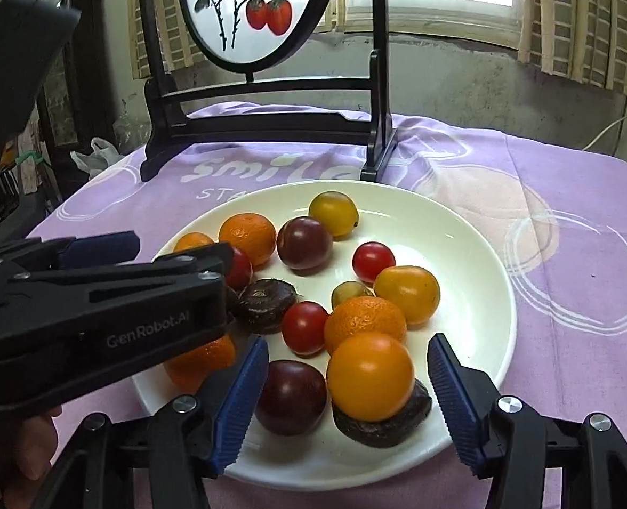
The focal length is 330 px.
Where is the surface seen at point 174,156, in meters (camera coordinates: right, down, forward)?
(-0.234, -0.160, 0.494)

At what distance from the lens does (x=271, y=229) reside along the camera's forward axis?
24.8 centimetres

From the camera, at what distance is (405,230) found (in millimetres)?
263

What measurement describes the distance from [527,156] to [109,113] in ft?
5.428

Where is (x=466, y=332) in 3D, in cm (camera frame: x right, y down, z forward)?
(9.4, 4.9, 18.4)

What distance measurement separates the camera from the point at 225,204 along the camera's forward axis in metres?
0.288

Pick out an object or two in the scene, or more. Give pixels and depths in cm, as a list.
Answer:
- dark wrinkled fruit (385,418): 12.2 cm
- white plate (468,234): 22.5 cm
- plum (291,395): 13.8 cm
- orange (370,376): 11.9 cm

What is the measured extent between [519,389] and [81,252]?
0.261 meters

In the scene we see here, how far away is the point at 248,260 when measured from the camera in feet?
0.736

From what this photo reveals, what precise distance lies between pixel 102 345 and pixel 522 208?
333mm

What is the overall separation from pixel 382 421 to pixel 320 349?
68 mm

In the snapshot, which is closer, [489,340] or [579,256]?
[489,340]

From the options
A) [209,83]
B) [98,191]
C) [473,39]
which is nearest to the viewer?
[98,191]

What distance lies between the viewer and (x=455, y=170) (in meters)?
0.339

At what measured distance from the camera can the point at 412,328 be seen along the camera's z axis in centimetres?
19.7

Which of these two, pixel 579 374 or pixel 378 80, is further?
pixel 378 80

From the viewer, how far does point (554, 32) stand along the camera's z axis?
436 millimetres

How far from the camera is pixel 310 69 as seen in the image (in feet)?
3.051
